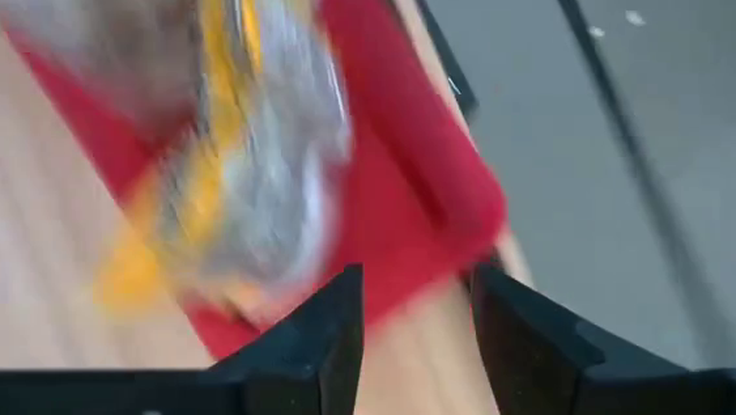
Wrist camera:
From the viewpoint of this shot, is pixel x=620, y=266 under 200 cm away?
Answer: yes
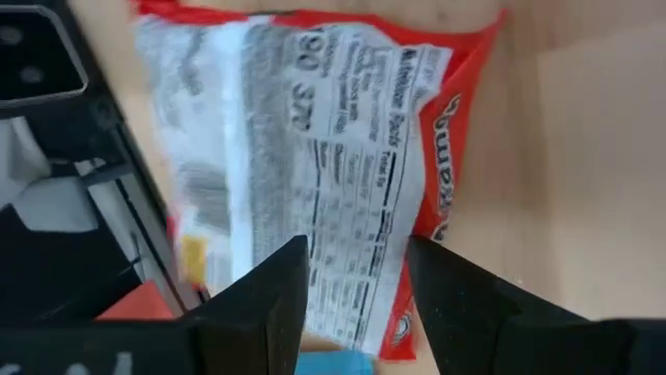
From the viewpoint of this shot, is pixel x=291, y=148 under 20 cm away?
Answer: yes
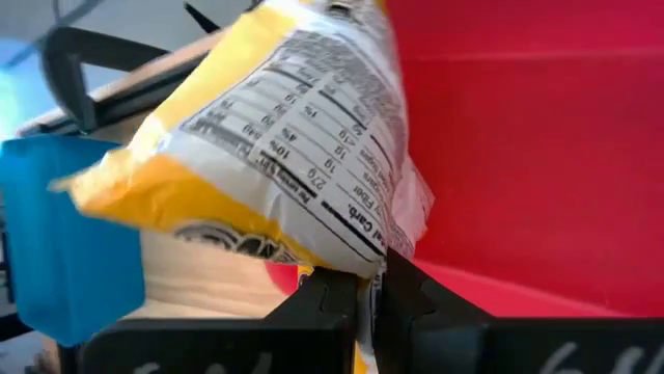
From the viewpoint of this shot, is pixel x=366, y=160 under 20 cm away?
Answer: yes
